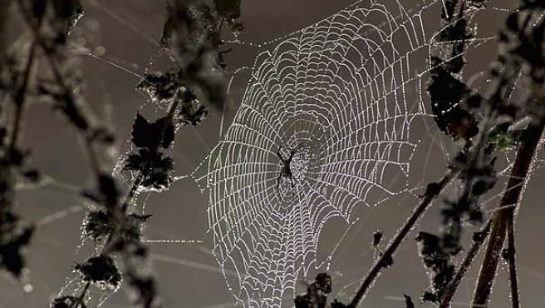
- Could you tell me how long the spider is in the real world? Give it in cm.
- My estimate is 4.2 cm.
